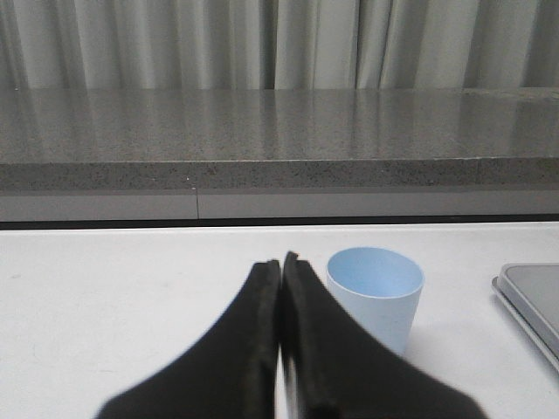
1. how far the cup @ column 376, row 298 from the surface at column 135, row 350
About 0.213 m, straight-line.
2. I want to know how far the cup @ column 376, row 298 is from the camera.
0.308 m or so.
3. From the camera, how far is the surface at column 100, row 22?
The depth is 1.101 m.
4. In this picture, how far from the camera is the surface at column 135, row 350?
Somewhere near 0.373 m.
